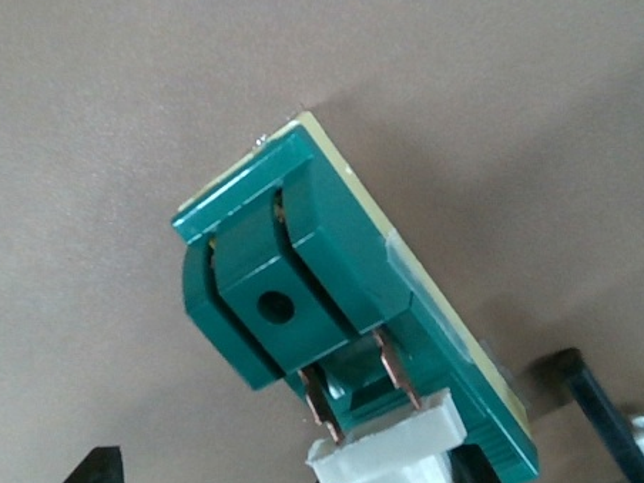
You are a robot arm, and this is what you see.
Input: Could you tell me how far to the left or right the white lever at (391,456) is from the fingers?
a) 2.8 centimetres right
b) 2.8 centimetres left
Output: a
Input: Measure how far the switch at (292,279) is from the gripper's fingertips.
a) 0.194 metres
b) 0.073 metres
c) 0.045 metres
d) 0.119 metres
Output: b
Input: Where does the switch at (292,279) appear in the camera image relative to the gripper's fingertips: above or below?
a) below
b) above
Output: b
